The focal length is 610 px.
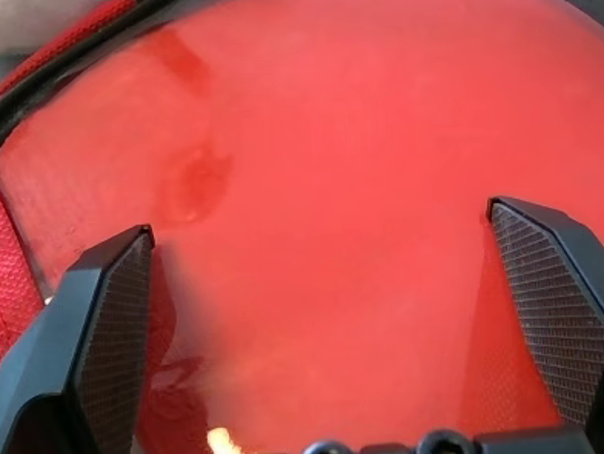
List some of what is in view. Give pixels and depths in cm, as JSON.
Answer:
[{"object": "ping-pong paddle", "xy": [380, 166], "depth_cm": 13.1}]

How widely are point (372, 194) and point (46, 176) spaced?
73mm

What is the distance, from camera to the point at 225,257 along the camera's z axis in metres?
0.126

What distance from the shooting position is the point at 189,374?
0.117 m

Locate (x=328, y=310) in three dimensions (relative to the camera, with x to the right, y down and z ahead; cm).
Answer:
(0.5, 1.6, 12.1)

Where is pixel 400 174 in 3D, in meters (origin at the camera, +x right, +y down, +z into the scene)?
(0.021, -0.011, 0.130)

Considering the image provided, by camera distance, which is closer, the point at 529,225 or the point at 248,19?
the point at 529,225

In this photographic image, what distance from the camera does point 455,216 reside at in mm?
125

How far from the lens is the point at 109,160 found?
0.450 feet

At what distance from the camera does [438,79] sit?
0.137 meters

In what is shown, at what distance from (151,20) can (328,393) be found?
101mm

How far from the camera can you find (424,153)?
0.429 feet

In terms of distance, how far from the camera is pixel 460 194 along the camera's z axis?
0.127 meters

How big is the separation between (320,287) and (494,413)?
40 millimetres

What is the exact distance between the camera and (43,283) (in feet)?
0.424

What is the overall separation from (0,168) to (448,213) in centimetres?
10.1

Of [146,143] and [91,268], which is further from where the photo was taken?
[146,143]
